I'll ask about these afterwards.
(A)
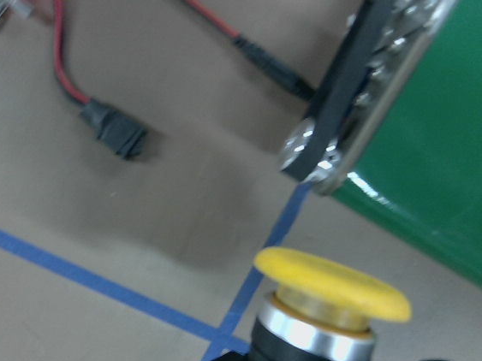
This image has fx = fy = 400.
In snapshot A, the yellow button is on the right.
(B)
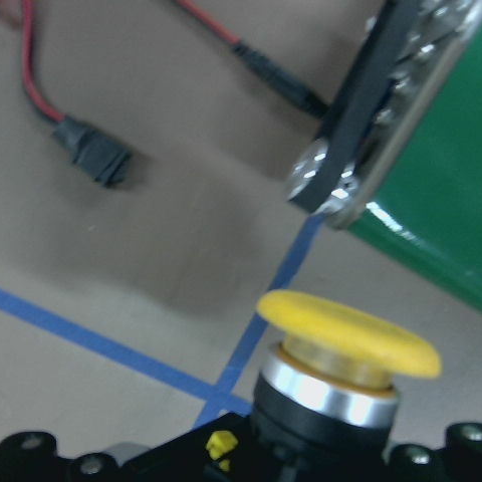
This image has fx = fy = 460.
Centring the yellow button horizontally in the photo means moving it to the left.
